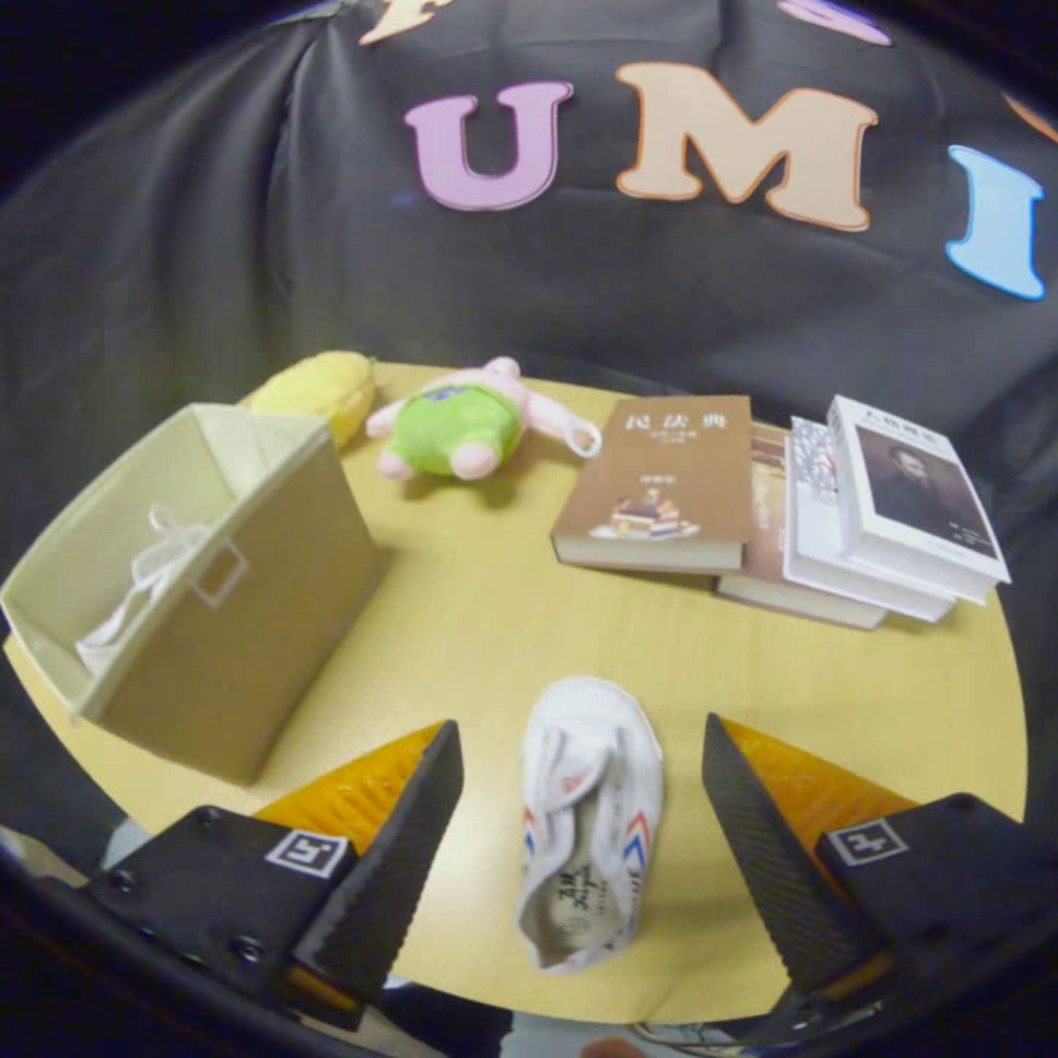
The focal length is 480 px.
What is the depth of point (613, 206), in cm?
53.0
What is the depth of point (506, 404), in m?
0.46
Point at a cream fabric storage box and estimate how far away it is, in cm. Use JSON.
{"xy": [231, 641], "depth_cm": 23.8}
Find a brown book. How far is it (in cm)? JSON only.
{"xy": [656, 512], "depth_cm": 40.0}
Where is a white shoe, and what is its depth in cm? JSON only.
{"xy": [591, 747], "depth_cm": 26.8}
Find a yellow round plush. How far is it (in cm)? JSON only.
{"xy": [322, 387], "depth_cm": 50.9}
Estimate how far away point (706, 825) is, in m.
0.27
